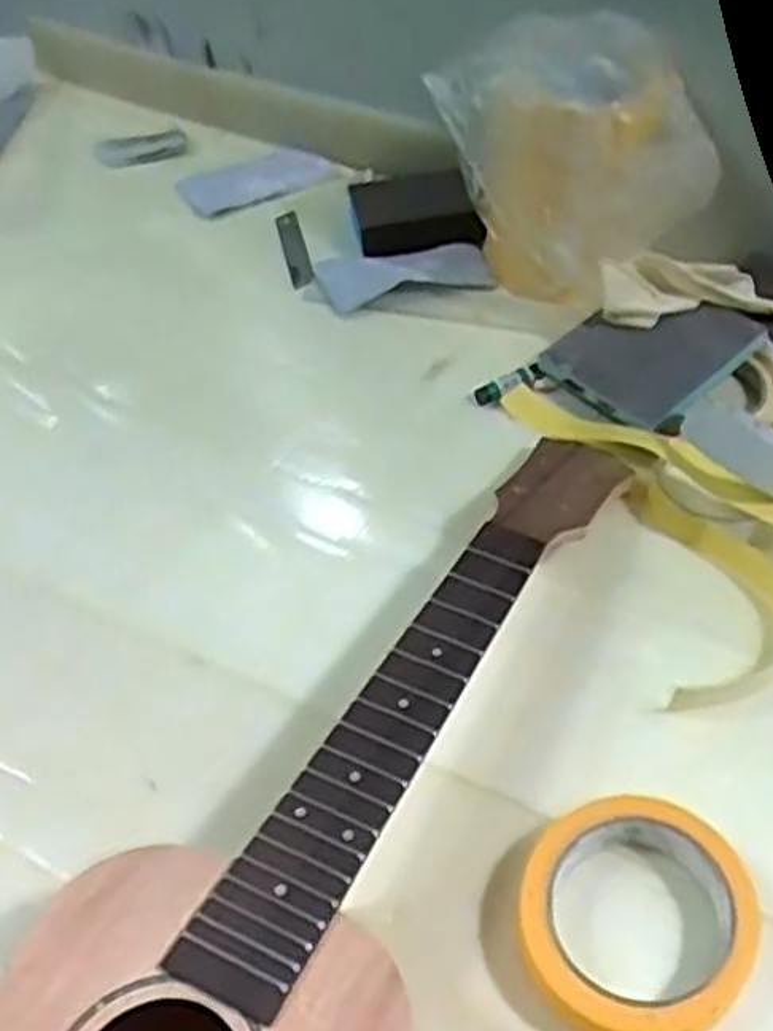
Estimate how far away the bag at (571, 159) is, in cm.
67.7
